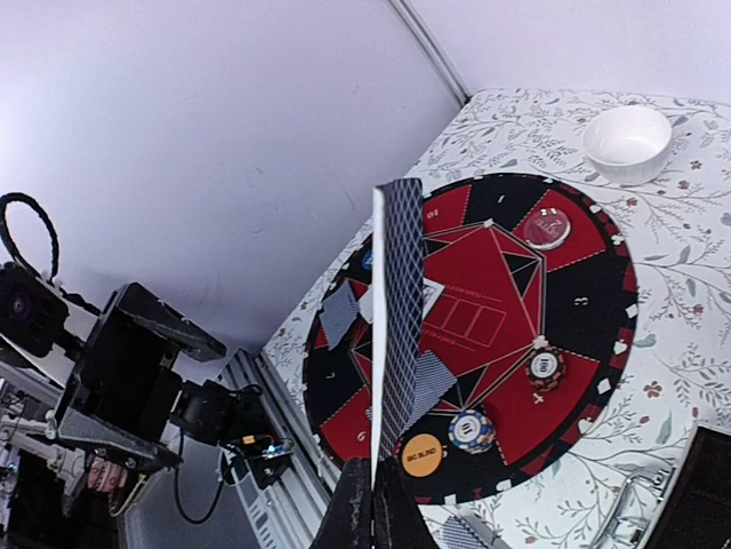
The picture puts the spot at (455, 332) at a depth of 46.1 cm.
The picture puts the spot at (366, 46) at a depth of 67.9 cm.
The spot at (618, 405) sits 29.2 cm from the camera.
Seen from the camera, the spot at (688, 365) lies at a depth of 26.5 cm.
